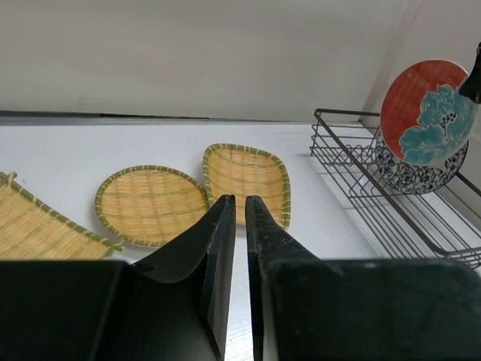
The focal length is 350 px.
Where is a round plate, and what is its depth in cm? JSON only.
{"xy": [427, 119], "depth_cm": 70.1}
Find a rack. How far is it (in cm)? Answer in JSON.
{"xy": [452, 222], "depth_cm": 78.6}
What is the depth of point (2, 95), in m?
0.632
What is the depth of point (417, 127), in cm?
72.0
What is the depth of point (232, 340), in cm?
42.0
